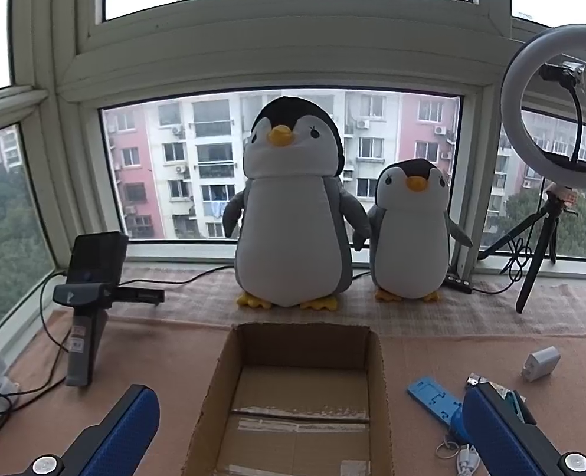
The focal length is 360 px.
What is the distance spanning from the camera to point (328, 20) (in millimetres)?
429

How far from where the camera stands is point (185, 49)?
1.542ft

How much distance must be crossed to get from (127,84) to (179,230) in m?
0.306

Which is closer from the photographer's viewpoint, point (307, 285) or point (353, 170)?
point (307, 285)

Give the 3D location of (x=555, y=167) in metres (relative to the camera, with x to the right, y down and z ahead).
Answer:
(0.381, -0.118, 0.428)

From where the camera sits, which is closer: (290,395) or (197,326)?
(290,395)

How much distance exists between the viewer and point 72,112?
53.8cm

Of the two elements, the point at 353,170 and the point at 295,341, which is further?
the point at 353,170

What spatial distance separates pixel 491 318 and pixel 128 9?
77.7 centimetres

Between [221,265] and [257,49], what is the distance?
0.379m

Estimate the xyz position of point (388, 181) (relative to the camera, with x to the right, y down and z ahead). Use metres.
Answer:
(0.132, -0.080, 0.493)

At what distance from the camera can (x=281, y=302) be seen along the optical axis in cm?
53.3

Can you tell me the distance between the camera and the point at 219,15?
17.58 inches

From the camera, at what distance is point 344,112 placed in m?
0.555

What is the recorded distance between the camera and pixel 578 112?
37.0 cm

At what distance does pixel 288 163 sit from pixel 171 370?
308 millimetres

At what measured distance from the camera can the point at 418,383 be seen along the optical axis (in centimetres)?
38.7
